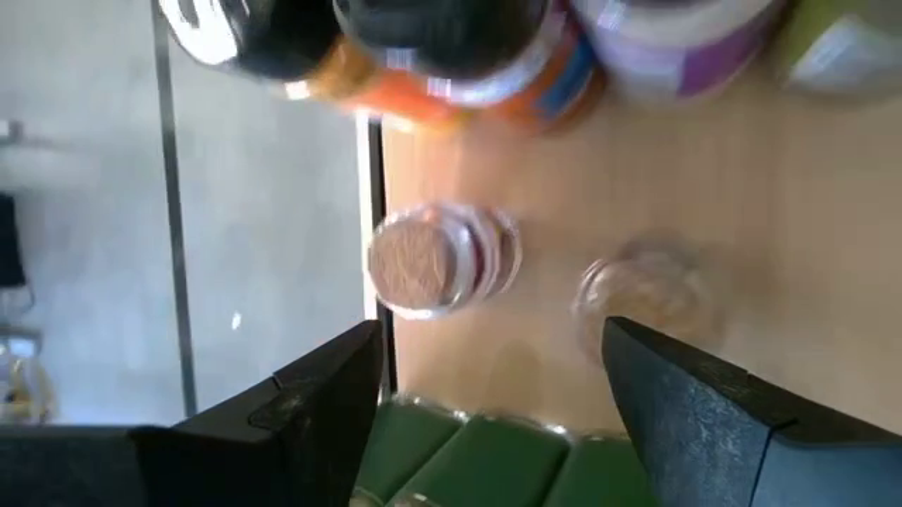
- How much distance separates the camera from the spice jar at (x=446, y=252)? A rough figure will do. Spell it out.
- Five inches.
